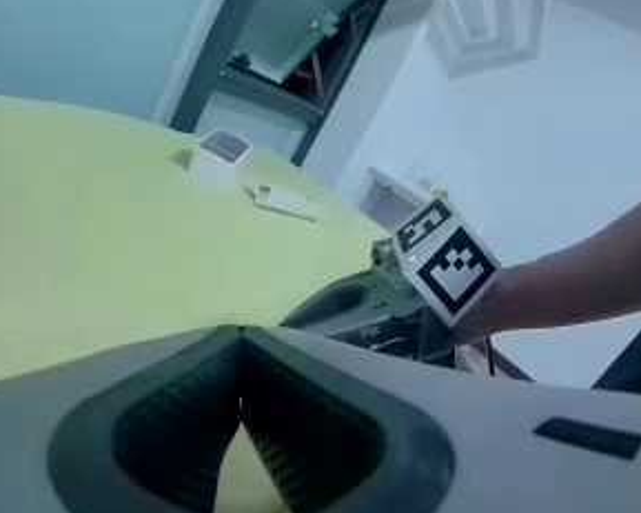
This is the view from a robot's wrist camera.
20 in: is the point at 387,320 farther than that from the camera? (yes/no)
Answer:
No
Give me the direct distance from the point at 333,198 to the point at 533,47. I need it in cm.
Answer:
194.7
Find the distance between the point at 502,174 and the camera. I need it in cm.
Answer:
217.9
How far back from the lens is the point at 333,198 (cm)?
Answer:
103.8
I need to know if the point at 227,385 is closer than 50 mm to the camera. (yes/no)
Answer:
No
